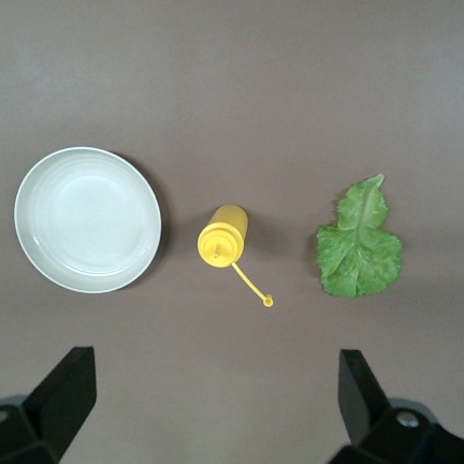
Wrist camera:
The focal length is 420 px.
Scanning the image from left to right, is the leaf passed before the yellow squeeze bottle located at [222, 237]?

no

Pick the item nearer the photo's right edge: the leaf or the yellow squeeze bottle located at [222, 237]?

the leaf

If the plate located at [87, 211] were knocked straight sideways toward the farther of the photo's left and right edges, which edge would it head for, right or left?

right

